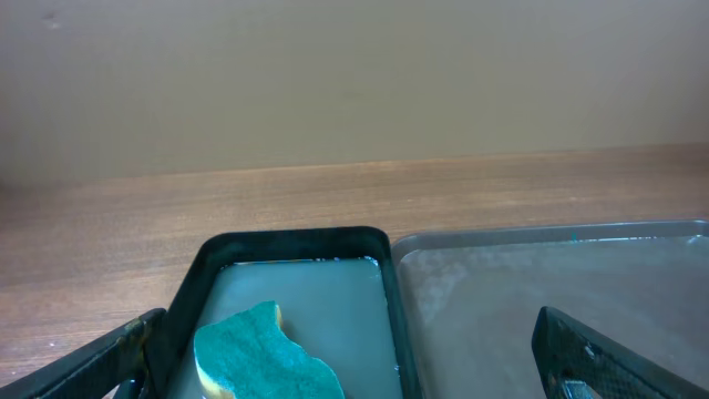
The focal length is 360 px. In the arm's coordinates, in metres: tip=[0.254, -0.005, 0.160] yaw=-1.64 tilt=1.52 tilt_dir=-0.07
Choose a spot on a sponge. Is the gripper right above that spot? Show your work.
Sponge: at (255, 366)
Where the gripper would land: below the image
Error right in the image ~ -0.070 m
Error up in the image ~ 0.091 m
Image right, in the arm's axes = (cos(yaw), sin(yaw)) = (cos(-1.64), sin(-1.64)) = (-0.069, -0.998)
Image up, in the arm's axes = (-sin(yaw), cos(yaw)) = (0.998, -0.069)
Move = error right * image right + error up * image up = -0.070 * (-0.069, -0.998) + 0.091 * (0.998, -0.069) = (0.096, 0.064) m
Goal = tip + move = (0.254, -0.005) + (0.096, 0.064) = (0.350, 0.059) m
Length of the move = sqrt(0.096**2 + 0.064**2) = 0.115 m
Lined up (within 0.02 m)? 0.115 >= 0.02, so no
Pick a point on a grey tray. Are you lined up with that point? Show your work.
Grey tray: at (622, 272)
Where the gripper would land: below the image
Error right in the image ~ 0.266 m
Error up in the image ~ 0.210 m
Image right, in the arm's axes = (cos(yaw), sin(yaw)) = (cos(-1.64), sin(-1.64)) = (-0.069, -0.998)
Image up, in the arm's axes = (-sin(yaw), cos(yaw)) = (0.998, -0.069)
Move = error right * image right + error up * image up = 0.266 * (-0.069, -0.998) + 0.210 * (0.998, -0.069) = (0.191, -0.280) m
Goal = tip + move = (0.254, -0.005) + (0.191, -0.280) = (0.445, -0.285) m
Length of the move = sqrt(0.191**2 + (-0.280)**2) = 0.339 m
Lined up (within 0.02 m)? 0.339 >= 0.02, so no
